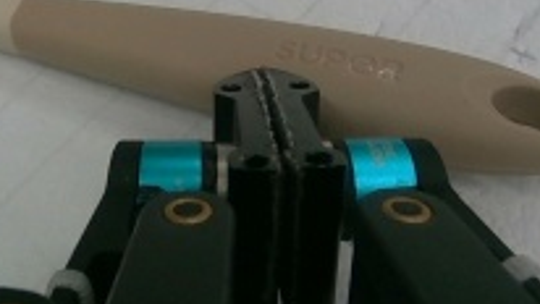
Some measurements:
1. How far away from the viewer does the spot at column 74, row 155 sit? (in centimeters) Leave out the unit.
12.0
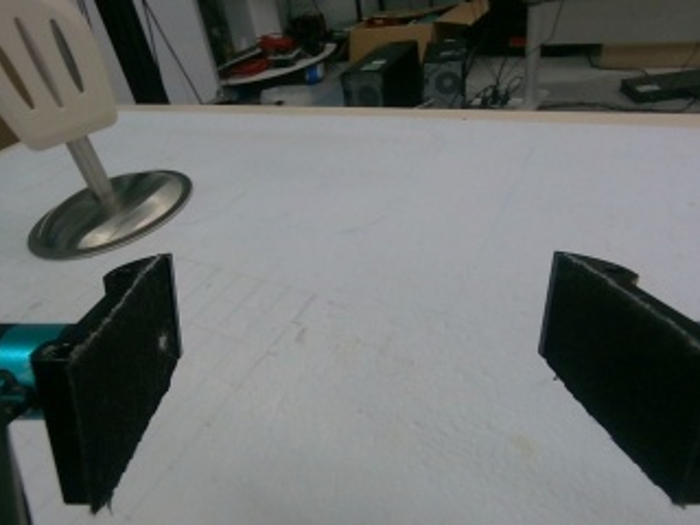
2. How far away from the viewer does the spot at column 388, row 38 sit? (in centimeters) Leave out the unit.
256.6
